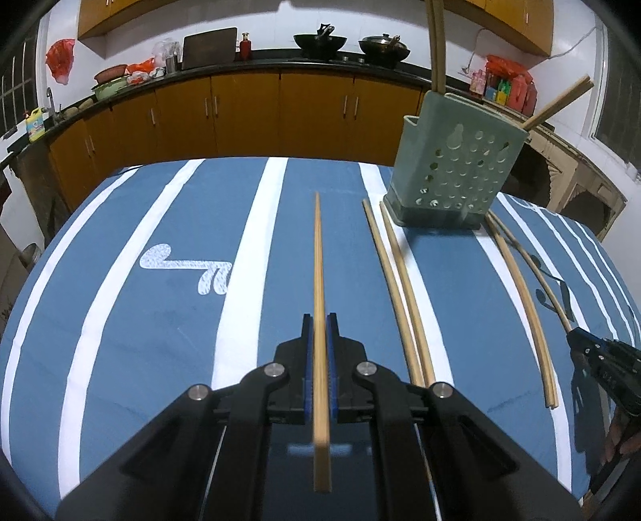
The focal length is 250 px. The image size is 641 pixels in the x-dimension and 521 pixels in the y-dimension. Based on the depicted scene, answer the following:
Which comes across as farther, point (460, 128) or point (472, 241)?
point (472, 241)

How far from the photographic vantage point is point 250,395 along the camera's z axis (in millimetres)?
64

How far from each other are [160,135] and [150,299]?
1539mm

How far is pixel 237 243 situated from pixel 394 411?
193mm

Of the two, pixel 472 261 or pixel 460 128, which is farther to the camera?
pixel 472 261

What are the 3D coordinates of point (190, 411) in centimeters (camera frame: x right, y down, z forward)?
(-3.7, 4.3, 5.4)

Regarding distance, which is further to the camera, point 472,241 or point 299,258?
point 472,241

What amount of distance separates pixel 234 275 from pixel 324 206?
127 mm

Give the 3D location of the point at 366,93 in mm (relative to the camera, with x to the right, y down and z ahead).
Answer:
(247, -889, 1072)

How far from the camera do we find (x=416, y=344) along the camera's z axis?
16.0 cm

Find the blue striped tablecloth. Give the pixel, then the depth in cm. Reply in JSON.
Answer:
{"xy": [160, 321], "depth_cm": 15.2}

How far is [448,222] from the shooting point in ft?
0.840

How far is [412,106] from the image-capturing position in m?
1.101

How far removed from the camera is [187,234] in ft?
0.711

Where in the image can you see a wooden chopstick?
(317, 261)

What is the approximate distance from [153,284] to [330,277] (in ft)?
0.495

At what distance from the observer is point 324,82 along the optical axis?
1030mm

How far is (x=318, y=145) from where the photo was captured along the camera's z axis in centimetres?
130.8

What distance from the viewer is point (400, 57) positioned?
3.454ft

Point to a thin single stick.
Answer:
[537, 273]

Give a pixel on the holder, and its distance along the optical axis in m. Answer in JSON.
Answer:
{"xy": [453, 164], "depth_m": 0.198}
